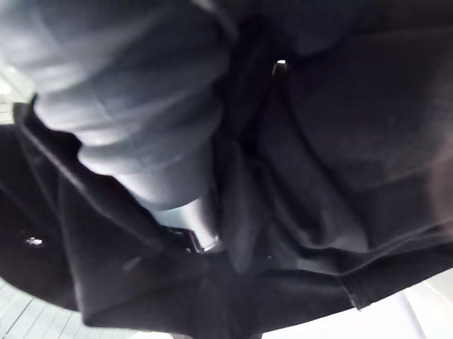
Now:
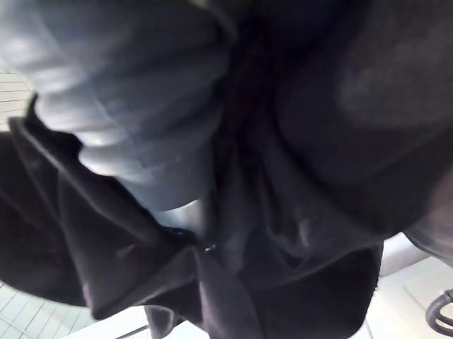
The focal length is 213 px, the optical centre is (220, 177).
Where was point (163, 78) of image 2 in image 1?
on the gripper
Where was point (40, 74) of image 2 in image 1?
on the gripper
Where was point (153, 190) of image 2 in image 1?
on the gripper
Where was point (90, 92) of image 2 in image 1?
on the gripper
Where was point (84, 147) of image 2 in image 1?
on the gripper
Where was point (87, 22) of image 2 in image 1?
on the gripper
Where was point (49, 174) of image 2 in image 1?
on the gripper
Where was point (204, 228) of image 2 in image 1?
on the gripper
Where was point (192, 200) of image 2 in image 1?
on the gripper
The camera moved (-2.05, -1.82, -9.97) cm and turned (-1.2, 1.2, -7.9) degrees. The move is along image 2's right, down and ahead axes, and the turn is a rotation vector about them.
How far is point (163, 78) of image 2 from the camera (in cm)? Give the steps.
Match in image 1: it moves with the camera, so can't triangulate
Estimated depth ~ 4.5 cm
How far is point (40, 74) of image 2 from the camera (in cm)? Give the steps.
Match in image 1: it moves with the camera, so can't triangulate
Estimated depth ~ 4.2 cm
